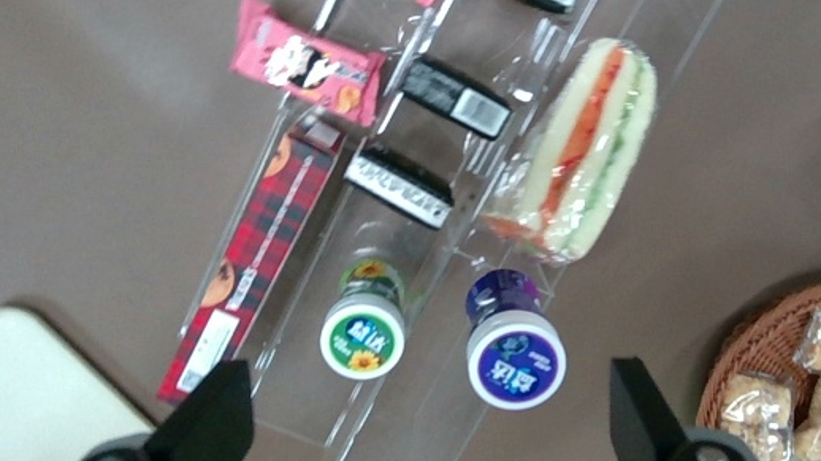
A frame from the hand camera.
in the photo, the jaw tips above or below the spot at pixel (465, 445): above
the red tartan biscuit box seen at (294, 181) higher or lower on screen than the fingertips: higher
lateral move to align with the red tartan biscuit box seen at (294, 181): left: 12.0 centimetres
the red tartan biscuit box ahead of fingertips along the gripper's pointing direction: 27.9 centimetres
